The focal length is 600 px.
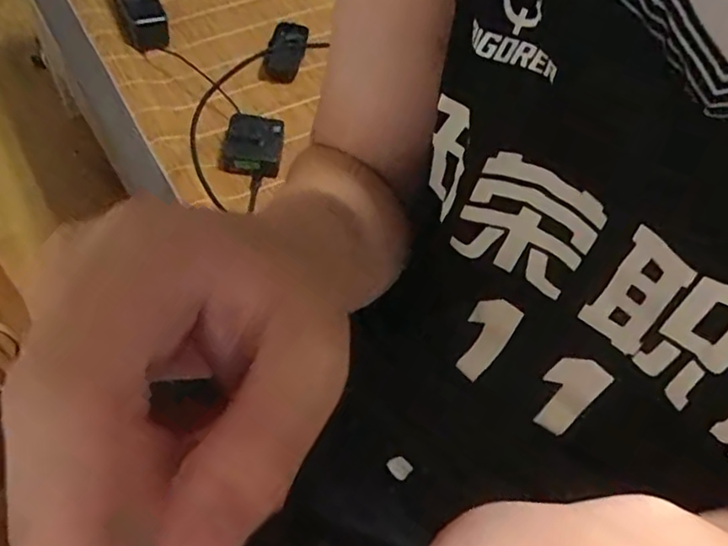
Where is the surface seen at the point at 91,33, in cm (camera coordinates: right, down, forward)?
(-39.4, -34.6, 84.8)

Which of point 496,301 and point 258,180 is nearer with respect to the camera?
point 496,301

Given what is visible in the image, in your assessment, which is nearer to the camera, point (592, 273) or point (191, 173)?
point (592, 273)

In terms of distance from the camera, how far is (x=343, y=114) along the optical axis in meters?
0.342

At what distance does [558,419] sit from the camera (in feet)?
1.091

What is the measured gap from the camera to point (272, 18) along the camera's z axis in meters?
0.945

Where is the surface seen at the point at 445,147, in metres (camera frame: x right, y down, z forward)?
(0.043, -0.067, 0.325)

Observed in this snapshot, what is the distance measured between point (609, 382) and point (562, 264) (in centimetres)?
6.5

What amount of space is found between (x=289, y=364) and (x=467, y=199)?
0.190 metres

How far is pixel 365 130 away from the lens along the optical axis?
34.2 centimetres

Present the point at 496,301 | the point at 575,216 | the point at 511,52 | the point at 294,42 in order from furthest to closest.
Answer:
1. the point at 294,42
2. the point at 496,301
3. the point at 575,216
4. the point at 511,52

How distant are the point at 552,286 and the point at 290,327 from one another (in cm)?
20.7

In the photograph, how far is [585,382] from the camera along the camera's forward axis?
0.321m

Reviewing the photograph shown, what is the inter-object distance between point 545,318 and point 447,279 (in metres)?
0.060

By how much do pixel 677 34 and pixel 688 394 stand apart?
0.519ft

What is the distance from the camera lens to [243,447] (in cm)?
12.1

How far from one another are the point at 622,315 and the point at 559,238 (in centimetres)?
4.8

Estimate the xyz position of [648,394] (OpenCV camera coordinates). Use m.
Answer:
(0.137, 0.059, 0.297)

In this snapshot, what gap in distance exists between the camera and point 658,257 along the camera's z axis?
0.875 feet

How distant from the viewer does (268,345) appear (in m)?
0.142

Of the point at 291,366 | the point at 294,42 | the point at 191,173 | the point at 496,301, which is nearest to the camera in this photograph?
the point at 291,366

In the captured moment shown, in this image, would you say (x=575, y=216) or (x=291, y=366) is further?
(x=575, y=216)

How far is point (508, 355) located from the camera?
34.8cm
